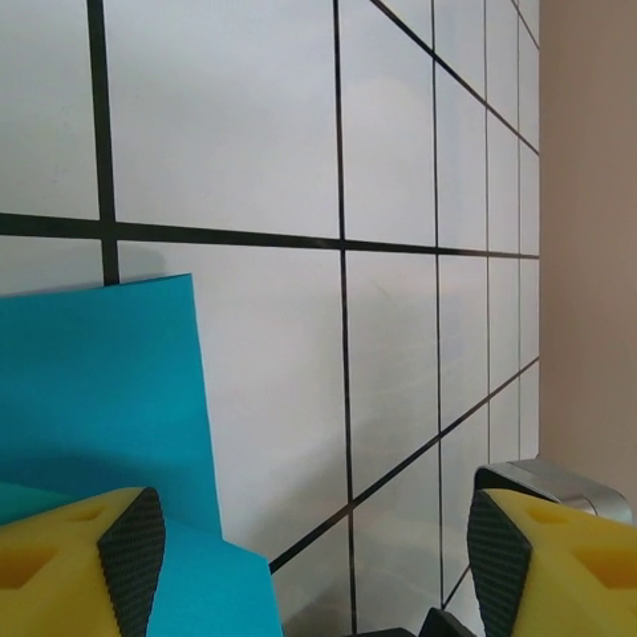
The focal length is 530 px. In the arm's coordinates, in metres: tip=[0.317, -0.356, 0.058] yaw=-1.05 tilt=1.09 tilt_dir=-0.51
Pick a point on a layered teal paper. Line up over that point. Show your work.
Layered teal paper: pixel (49, 394)
Spot straight below the gripper: (144, 475)
Gap right in the image ≈ -0.022 m
Gap up in the image ≈ 0.021 m
Image right, in the arm's axes = (cos(yaw), sin(yaw)) = (cos(-1.05), sin(-1.05)) = (0.498, -0.867)
Image up, in the arm's axes = (-sin(yaw), cos(yaw)) = (0.867, 0.498)
Move = gap right * image right + gap up * image up = -0.022 * (0.498, -0.867) + 0.021 * (0.867, 0.498) = (0.007, 0.030) m
Goal = tip + move = (0.317, -0.356) + (0.007, 0.030) = (0.324, -0.326) m
Length of the move = sqrt(0.007^2 + 0.030^2) = 0.031 m
Lined up before the move (within 0.02 m)? 0.031 >= 0.02, so no
